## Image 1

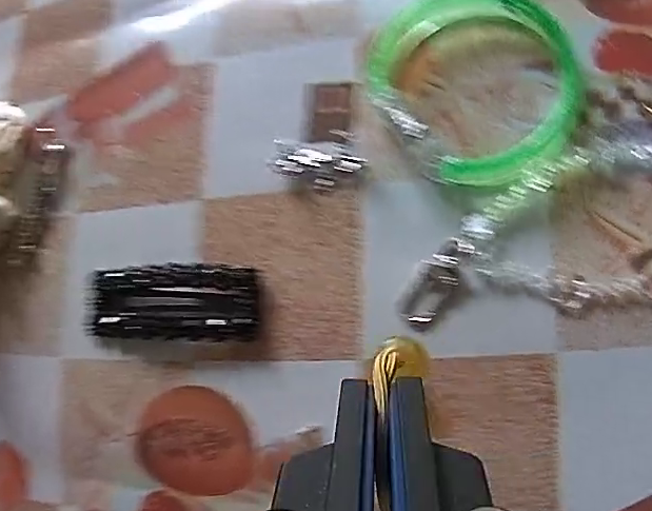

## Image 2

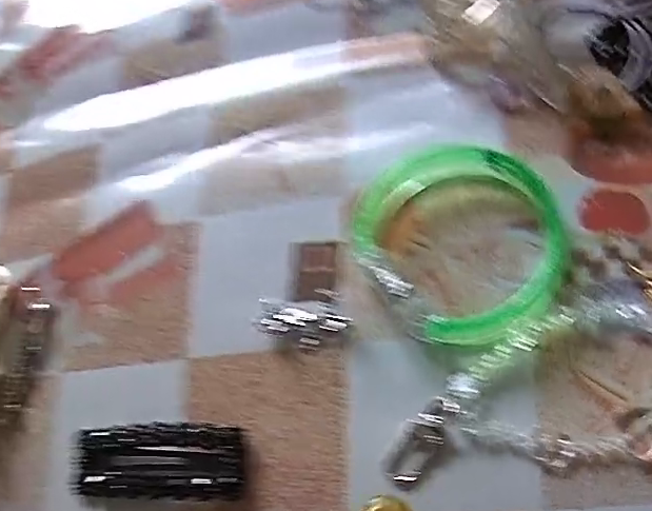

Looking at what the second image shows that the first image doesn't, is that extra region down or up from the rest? Up
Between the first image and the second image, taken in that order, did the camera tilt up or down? Up
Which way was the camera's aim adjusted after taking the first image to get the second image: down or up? Up
